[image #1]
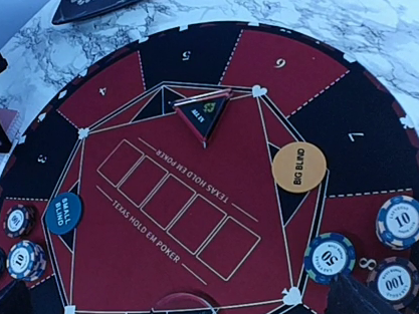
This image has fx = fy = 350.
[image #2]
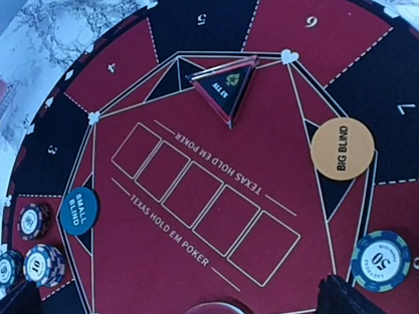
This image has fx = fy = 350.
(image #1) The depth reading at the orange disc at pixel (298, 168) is 300 mm.
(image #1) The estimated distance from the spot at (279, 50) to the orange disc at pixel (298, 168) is 148 mm.
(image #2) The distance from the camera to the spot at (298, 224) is 244 mm.
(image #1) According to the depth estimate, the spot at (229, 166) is 323 mm from the camera.
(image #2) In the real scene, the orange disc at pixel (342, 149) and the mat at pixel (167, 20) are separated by 238 mm, point to point.
